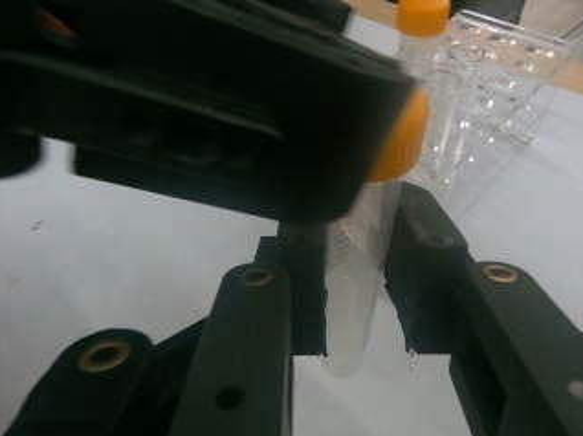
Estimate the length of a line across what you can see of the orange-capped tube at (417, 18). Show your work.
Physical span ~ 2.0 cm
Edge pixels: (396, 18), (446, 18)
Span in pixels = 446 - 396 = 50 px
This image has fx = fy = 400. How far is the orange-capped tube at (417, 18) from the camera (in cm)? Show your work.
Distance = focal length * physical span / span in pixels = 400 * 2.0 / 50 = 16.0 cm
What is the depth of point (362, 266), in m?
0.093
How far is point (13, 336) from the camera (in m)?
0.196
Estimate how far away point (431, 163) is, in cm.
17.2
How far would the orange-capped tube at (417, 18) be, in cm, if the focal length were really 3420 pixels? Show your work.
Distance = focal length * physical span / span in pixels = 3420 * 2.0 / 50 = 136.8 cm
